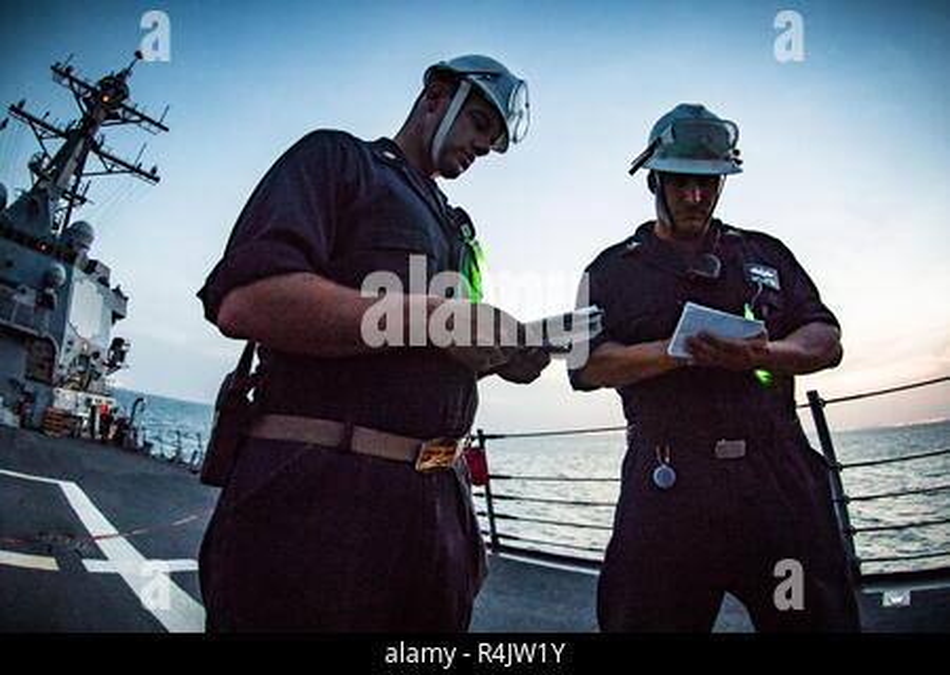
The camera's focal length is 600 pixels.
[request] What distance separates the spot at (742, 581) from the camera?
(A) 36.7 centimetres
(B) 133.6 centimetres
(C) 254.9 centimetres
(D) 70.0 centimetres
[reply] B
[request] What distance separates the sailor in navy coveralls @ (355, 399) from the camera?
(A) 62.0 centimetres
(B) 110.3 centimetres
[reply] B
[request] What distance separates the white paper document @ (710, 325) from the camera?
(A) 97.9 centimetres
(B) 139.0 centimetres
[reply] B
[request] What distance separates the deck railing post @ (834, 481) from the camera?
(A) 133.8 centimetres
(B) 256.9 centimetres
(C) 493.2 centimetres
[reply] B
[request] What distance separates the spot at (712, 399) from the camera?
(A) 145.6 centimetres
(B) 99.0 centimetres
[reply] A
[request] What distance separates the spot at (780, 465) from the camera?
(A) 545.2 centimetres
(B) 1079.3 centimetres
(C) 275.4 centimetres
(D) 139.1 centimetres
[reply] D
